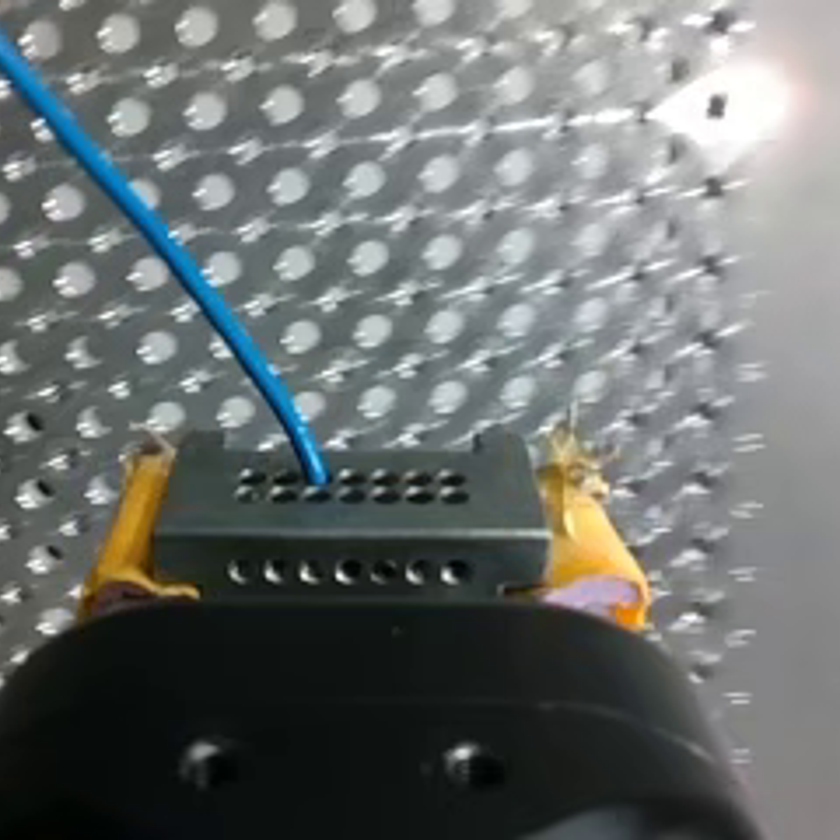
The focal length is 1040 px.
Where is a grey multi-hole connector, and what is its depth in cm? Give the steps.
Location: (425, 519)
Edge pixels: (162, 514), (540, 514)
Size in pixels = 540 - 162 = 378 px
Physical size ≈ 4.5 cm
Depth = focal length * physical size / size in pixels = 1040 * 4.5 / 378 = 12.4 cm
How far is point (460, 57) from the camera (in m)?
0.265
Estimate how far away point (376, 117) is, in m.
0.269
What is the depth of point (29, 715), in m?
0.077
